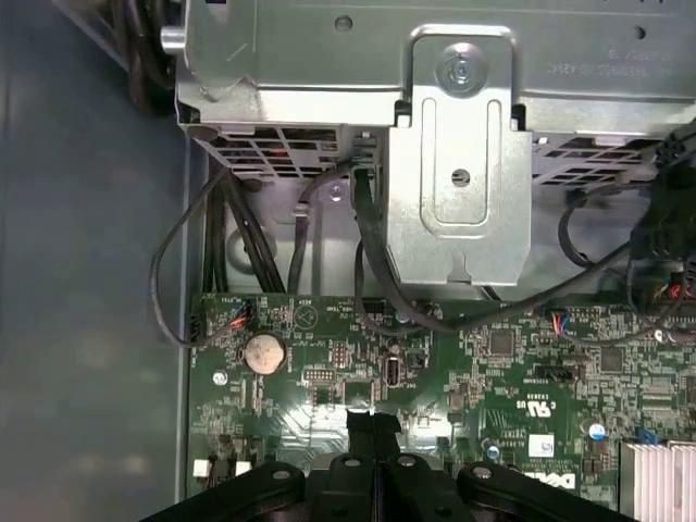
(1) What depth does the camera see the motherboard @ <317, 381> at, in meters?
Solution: about 0.225 meters
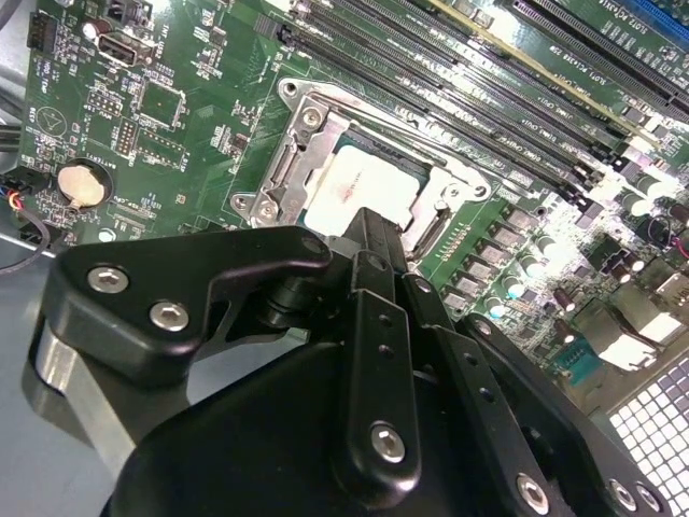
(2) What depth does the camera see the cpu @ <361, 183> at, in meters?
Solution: about 0.185 meters
